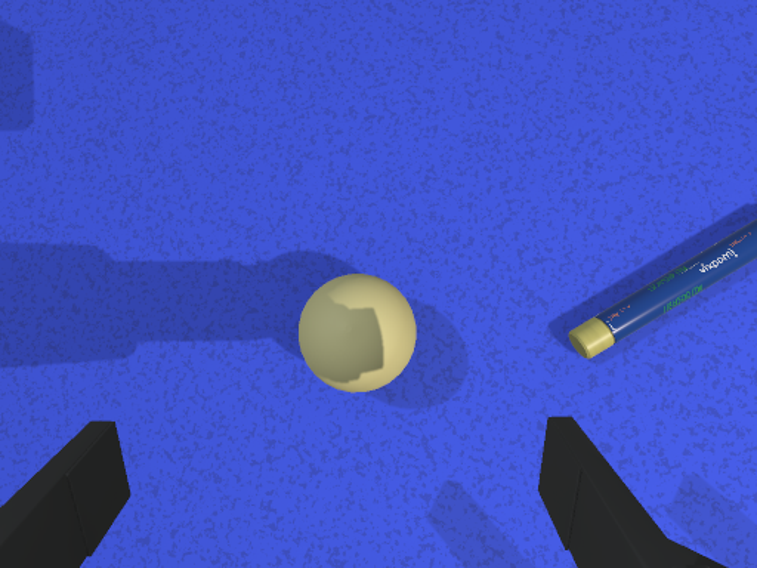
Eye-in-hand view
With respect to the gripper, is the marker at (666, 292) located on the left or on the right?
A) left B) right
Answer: B
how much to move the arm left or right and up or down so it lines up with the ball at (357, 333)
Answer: 0.4 centimeters to the right, 0.1 centimeters up
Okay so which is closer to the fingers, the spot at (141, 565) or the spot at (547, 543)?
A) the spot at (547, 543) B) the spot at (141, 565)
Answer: A
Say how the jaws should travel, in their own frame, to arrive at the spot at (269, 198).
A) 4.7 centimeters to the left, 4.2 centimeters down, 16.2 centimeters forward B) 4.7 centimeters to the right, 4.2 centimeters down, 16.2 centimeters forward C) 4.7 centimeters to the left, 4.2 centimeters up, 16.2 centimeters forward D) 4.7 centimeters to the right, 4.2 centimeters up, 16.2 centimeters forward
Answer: C
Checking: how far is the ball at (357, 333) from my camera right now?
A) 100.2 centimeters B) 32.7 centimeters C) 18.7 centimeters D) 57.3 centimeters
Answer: C
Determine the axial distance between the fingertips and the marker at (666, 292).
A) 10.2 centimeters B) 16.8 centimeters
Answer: A
